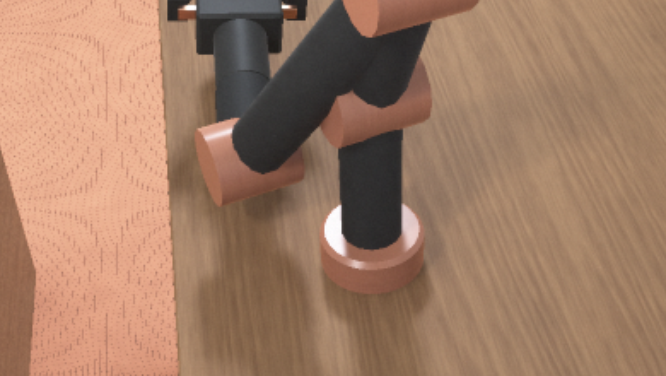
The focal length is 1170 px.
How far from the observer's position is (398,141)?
840mm

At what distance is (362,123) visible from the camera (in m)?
0.798

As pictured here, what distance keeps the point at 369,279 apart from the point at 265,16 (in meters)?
0.251

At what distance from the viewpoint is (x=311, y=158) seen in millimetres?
1035

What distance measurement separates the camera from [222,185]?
88.2 cm

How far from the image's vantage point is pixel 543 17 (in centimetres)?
118.8

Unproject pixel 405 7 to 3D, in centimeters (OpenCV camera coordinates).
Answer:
(4.2, -10.5, 67.3)

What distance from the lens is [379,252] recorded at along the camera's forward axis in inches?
35.26

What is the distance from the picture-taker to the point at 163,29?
3.915 ft

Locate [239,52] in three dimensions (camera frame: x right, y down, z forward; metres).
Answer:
(-0.076, -0.112, 0.958)

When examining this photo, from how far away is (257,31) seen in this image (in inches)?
38.65

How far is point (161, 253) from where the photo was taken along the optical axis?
2.224m

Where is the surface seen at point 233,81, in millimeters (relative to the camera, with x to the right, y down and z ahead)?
(-80, -86, 937)
